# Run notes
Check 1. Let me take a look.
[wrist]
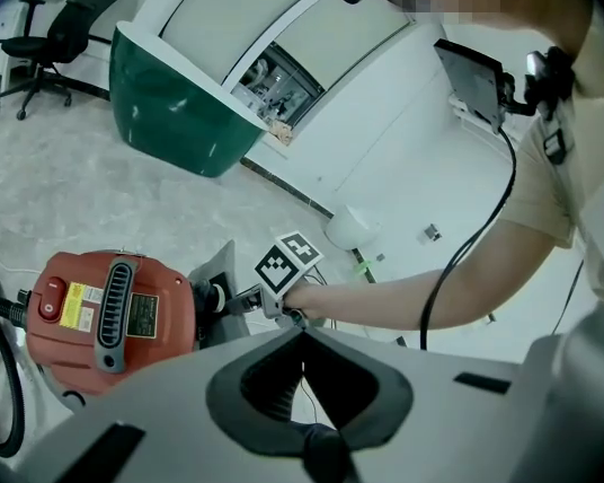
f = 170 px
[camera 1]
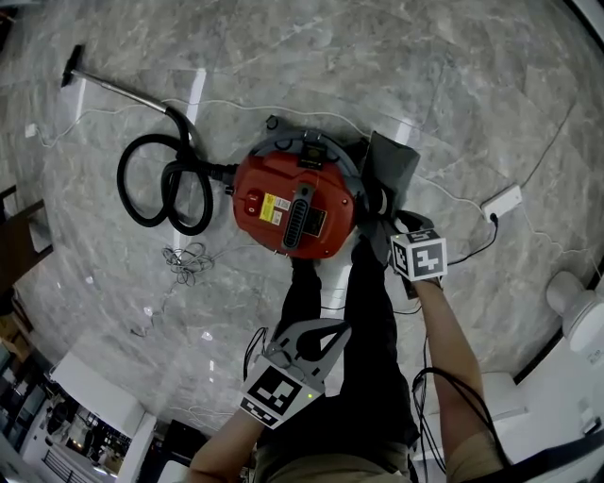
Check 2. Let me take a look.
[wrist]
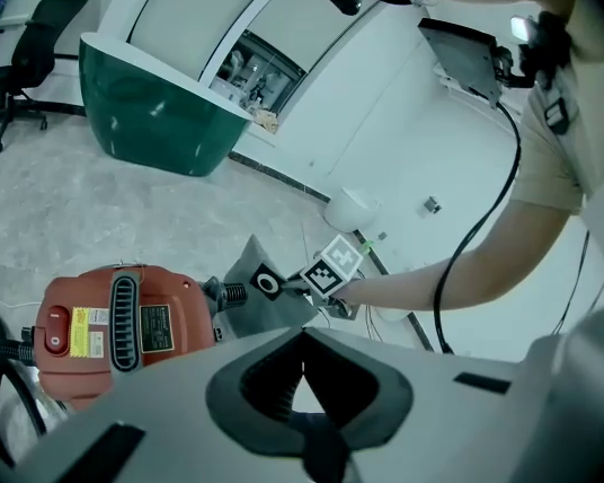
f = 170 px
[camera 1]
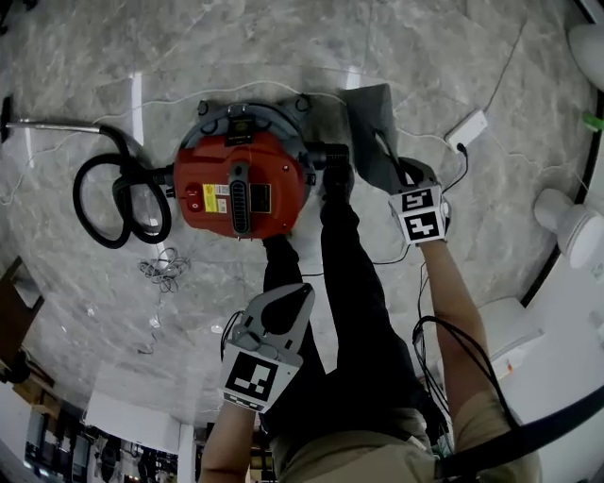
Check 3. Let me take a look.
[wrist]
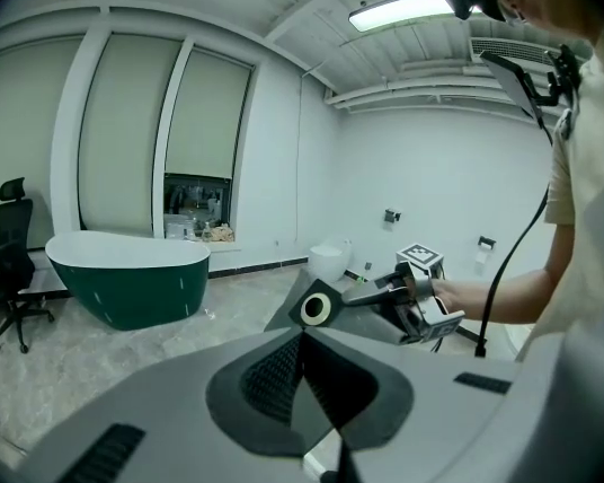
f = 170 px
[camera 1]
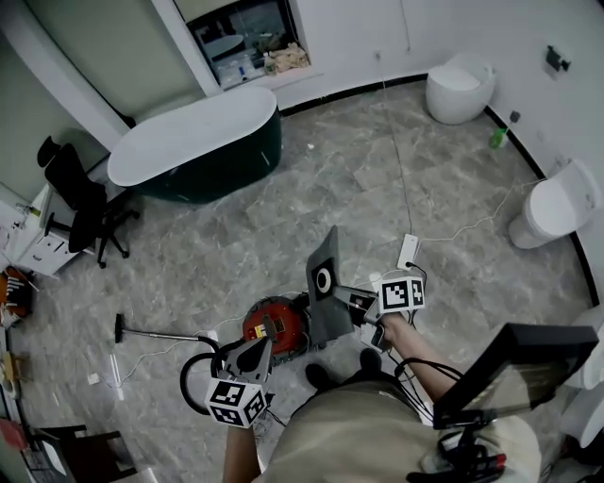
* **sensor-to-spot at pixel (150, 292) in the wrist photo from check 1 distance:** 0.19 metres.
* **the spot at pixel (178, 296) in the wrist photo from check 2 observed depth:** 0.20 metres.
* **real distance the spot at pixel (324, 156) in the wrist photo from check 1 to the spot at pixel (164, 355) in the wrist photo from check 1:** 2.12 metres.
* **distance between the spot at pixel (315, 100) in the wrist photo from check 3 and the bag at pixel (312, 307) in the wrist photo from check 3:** 2.73 metres.
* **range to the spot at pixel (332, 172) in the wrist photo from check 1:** 2.09 metres.
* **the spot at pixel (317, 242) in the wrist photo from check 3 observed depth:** 2.84 metres.
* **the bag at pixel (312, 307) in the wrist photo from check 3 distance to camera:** 0.28 metres.
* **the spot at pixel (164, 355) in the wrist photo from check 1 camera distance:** 0.16 metres.
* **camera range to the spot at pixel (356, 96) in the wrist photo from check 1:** 1.42 metres.
